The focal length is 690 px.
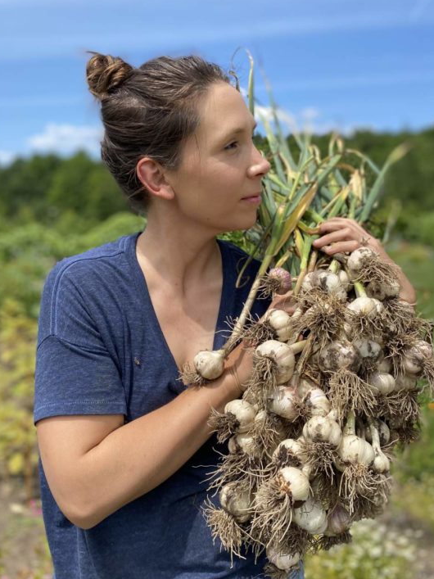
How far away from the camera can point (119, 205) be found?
115ft

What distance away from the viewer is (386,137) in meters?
38.6

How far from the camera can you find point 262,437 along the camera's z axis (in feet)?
4.30

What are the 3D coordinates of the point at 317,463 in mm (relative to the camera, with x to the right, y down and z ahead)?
(181, 315, 1264)

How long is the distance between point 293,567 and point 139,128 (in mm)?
933

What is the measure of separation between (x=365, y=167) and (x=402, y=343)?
2.59 feet

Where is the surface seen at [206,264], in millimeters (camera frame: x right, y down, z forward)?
(-23, -58, 1574)

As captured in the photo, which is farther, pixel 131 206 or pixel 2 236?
pixel 2 236

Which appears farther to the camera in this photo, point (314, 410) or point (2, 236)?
point (2, 236)

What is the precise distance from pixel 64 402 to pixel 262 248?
62cm

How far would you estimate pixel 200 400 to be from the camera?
4.33 ft

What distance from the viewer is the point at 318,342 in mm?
1327

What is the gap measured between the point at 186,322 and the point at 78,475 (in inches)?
15.7

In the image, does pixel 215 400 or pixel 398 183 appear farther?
pixel 398 183

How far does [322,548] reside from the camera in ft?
4.70

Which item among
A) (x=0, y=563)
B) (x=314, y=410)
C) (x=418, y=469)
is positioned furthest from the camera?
(x=418, y=469)

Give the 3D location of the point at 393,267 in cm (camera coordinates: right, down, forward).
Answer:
(37, -5, 145)

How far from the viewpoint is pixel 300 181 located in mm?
1759

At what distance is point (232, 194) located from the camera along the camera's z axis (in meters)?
1.40

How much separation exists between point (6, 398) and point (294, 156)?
374 cm

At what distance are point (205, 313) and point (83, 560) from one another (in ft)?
1.91

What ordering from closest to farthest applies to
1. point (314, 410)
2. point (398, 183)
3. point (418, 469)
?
1. point (314, 410)
2. point (418, 469)
3. point (398, 183)

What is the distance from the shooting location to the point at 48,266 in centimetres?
837
